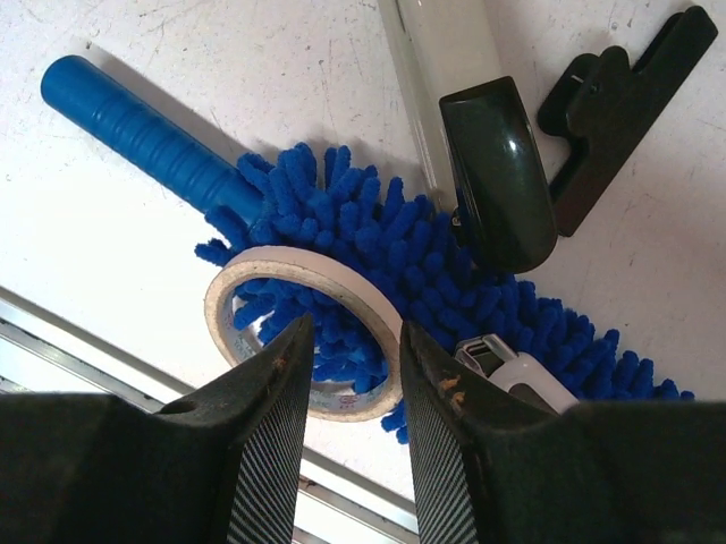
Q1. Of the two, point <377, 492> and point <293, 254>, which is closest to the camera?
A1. point <293, 254>

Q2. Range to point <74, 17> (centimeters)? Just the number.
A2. 19.3

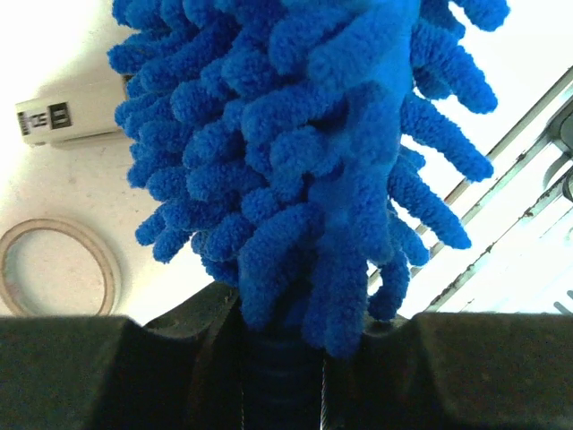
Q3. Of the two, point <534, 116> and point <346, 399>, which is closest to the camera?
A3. point <346, 399>

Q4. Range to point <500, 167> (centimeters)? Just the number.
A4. 22.4

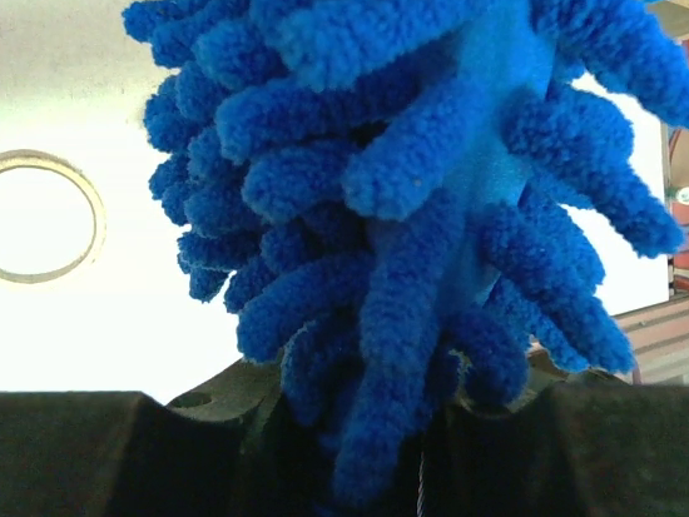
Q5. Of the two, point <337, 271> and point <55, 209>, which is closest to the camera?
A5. point <337, 271>

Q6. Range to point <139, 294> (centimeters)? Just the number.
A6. 37.6

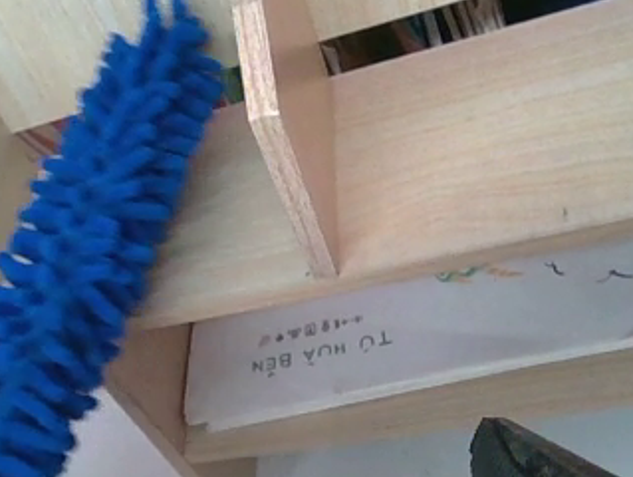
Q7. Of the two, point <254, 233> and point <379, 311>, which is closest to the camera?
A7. point <254, 233>

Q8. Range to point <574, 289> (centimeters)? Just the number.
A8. 43.2

